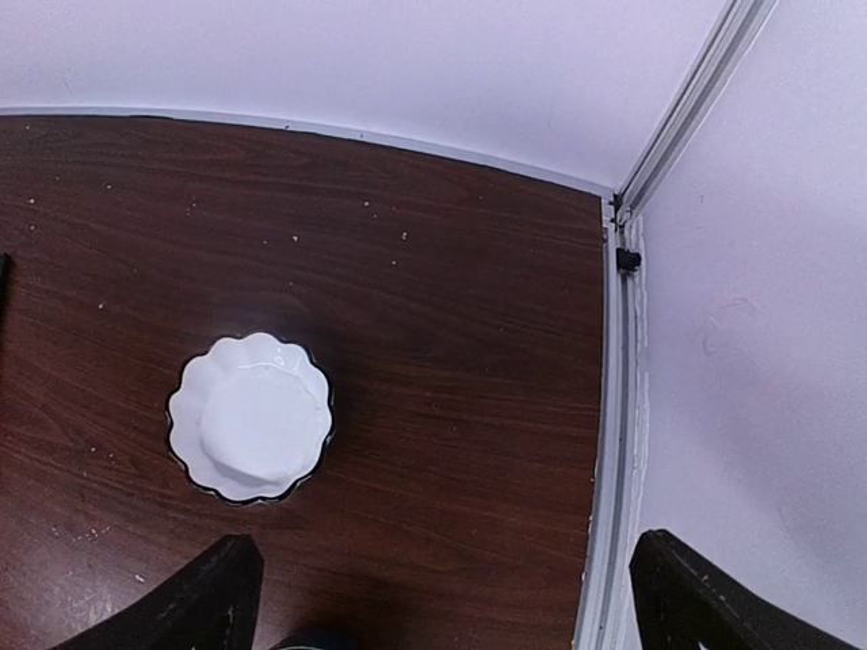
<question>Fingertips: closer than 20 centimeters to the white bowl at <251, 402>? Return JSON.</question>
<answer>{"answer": false}</answer>
